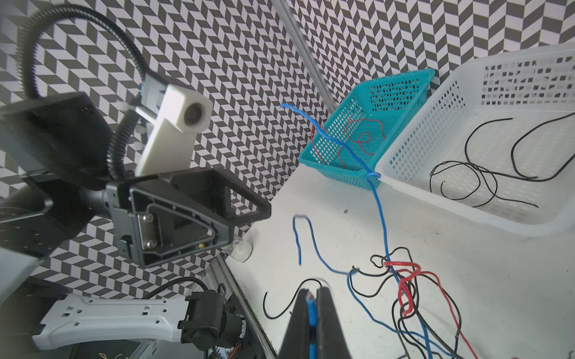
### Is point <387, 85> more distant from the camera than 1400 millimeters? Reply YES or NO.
NO

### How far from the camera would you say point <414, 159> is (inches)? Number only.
17.9

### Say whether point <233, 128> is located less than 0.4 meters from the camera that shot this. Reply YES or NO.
NO

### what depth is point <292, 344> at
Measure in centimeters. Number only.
6.1

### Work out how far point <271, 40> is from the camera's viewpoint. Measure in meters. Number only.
0.686

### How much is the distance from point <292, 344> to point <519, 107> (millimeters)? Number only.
616

